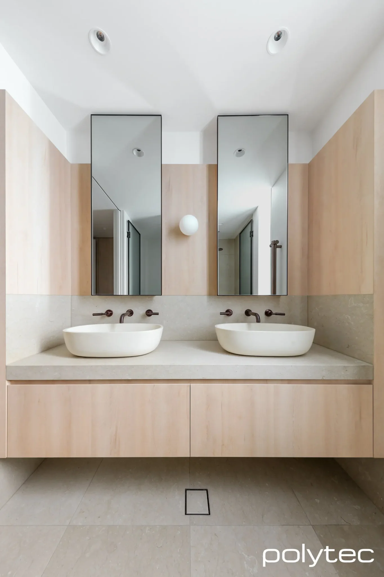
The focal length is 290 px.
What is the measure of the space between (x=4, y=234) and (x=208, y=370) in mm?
1206

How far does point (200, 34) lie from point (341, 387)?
74.1 inches

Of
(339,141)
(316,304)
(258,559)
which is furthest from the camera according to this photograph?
(316,304)

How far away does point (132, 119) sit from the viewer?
2061mm

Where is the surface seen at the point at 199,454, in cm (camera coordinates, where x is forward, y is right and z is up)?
(143, 4, -82)

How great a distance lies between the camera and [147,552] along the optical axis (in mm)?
1217

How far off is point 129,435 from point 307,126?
7.77 feet

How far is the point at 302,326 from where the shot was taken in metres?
1.83

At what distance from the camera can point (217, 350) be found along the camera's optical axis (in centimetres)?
178

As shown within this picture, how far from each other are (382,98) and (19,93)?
6.28 feet

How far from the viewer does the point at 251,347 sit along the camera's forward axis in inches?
61.1

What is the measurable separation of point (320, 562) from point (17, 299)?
71.8 inches

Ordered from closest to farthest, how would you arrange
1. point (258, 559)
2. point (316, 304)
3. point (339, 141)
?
point (258, 559) < point (339, 141) < point (316, 304)

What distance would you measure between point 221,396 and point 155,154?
66.4 inches

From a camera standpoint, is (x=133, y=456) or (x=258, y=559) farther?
(x=133, y=456)

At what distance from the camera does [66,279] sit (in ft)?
6.86

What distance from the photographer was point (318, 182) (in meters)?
1.97

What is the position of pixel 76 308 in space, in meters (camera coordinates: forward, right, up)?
(2.15, -0.85, -0.15)

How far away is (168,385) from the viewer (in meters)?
1.44

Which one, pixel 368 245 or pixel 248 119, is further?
pixel 248 119

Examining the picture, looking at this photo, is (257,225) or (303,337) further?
(257,225)

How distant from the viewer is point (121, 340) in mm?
1510

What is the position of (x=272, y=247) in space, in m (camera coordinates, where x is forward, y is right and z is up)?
(2.08, 0.58, 0.30)
